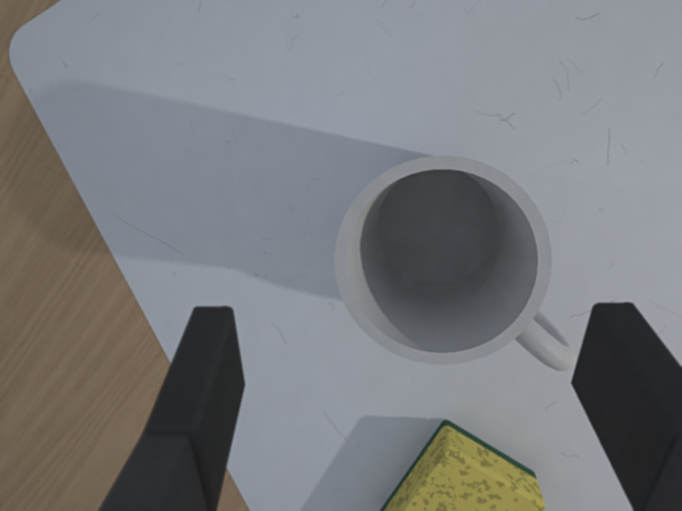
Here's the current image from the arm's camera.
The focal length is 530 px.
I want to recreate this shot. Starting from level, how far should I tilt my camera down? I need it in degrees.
76°

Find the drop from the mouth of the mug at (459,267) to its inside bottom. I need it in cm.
9.2 cm

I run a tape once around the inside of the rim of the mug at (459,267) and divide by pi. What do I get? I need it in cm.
6.4 cm

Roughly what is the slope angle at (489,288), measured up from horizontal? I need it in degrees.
89°

